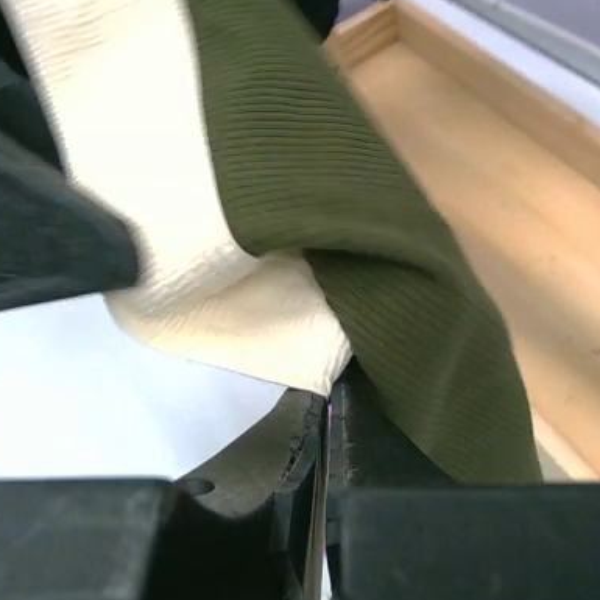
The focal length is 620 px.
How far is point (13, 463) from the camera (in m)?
0.50
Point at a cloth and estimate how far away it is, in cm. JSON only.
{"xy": [295, 248], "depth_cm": 12.3}
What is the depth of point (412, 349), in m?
0.12
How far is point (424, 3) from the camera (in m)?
0.73
